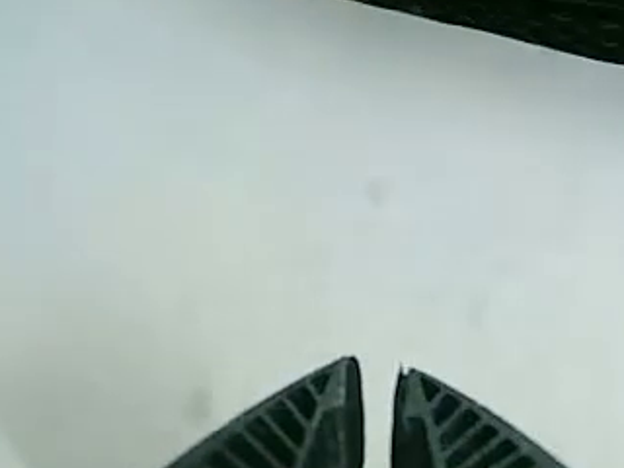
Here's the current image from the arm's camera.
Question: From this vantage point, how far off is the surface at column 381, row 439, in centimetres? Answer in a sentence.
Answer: The depth of the surface at column 381, row 439 is 32.6 centimetres.

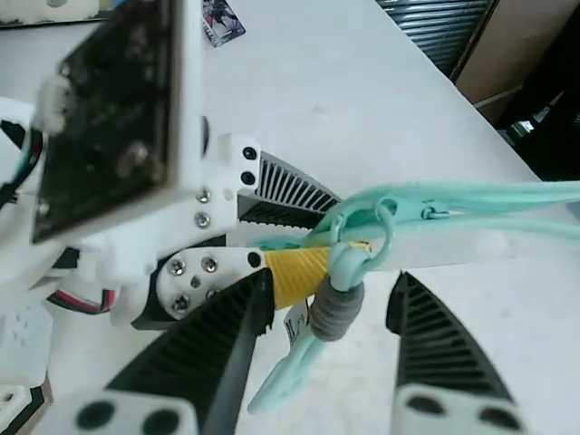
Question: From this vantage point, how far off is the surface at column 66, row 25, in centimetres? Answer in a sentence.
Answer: The depth of the surface at column 66, row 25 is 41.4 centimetres.

